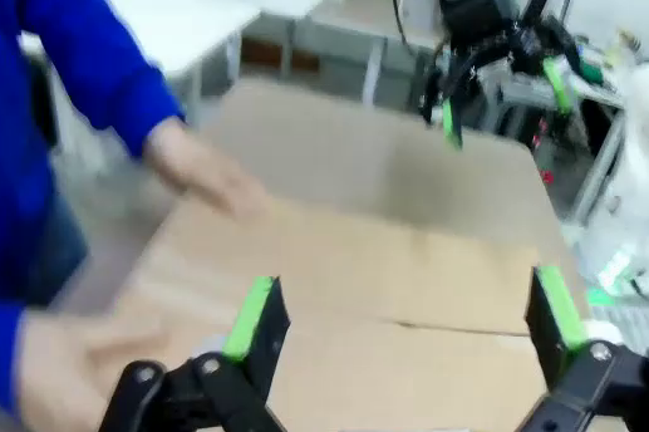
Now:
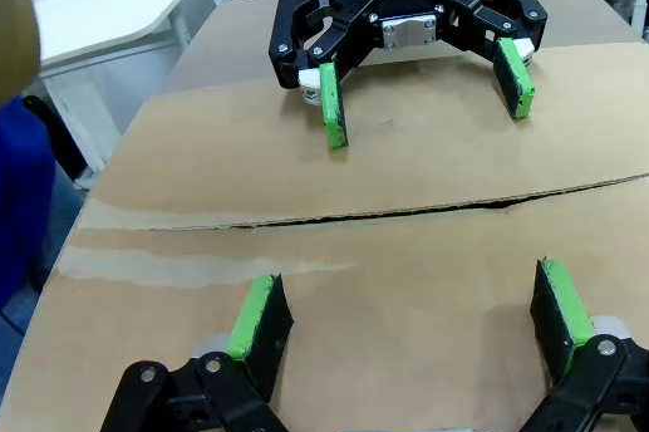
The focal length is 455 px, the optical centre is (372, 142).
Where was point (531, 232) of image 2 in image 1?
[419, 349]
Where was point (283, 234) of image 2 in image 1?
hidden
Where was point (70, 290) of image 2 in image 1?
[89, 287]
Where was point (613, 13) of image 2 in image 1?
[545, 200]
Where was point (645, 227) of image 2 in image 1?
[497, 368]
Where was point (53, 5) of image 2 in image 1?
hidden
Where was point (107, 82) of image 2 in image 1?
hidden
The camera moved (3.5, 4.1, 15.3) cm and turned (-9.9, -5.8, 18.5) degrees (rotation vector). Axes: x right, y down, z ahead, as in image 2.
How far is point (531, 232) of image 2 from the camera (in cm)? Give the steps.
Match in image 1: (419, 349)
Lens distortion: too large to triangulate
Depth by eye ≈ 28.4 cm
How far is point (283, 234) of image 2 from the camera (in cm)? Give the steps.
Match in image 1: hidden, so can't triangulate
Depth by eye ≈ 30.9 cm
